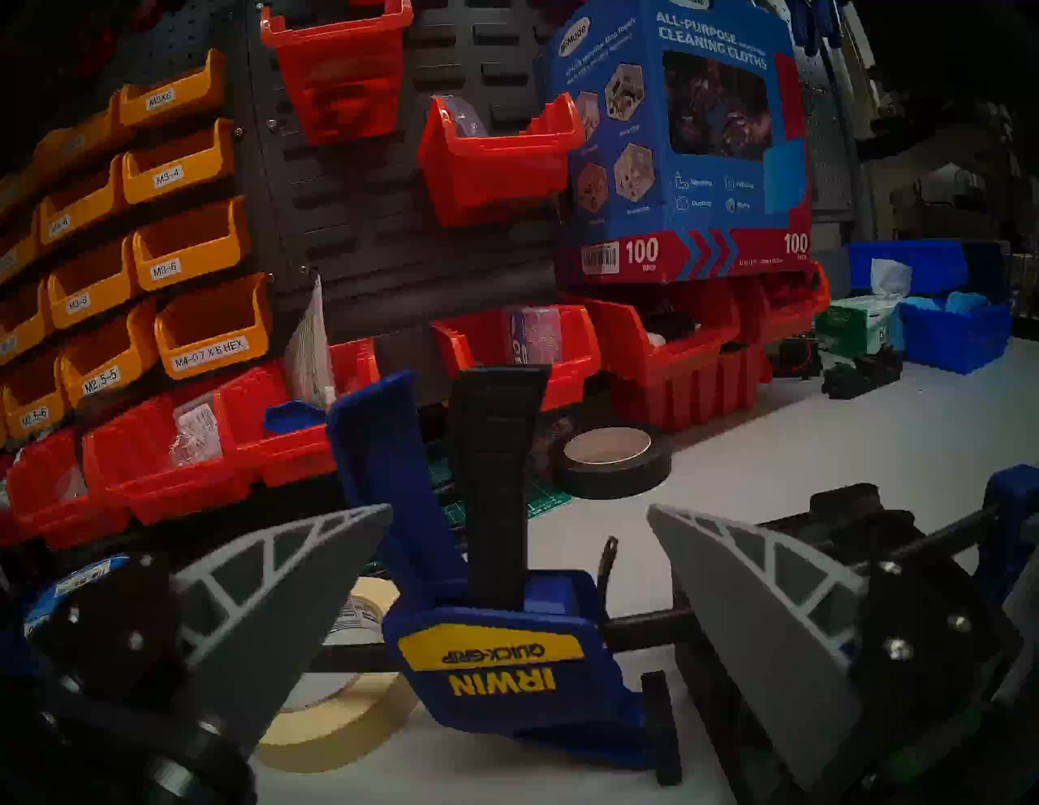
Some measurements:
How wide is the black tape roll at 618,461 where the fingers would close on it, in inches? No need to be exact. I'd say 4 inches.
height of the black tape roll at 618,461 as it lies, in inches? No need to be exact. It's 1 inch tall.
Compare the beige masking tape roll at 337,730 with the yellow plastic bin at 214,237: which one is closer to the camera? Pretty sure it's the beige masking tape roll.
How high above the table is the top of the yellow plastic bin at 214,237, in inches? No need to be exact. It reaches 12 inches.
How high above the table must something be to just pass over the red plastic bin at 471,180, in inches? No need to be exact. Its top is 12 inches up.
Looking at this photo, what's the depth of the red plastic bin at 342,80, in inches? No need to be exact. I'd say 9 inches.
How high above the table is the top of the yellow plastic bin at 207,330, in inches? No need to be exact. It reaches 9 inches.
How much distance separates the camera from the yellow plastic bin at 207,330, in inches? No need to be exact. Maybe 13 inches.
